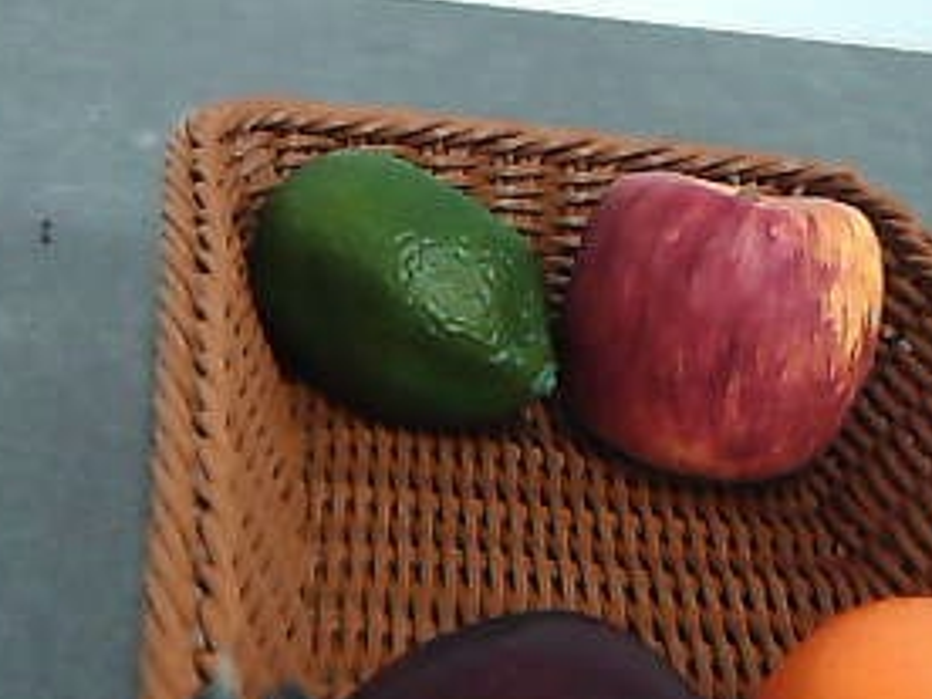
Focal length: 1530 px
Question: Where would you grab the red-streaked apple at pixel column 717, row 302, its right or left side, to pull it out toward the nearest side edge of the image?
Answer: right

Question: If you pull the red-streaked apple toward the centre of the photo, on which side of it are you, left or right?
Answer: left

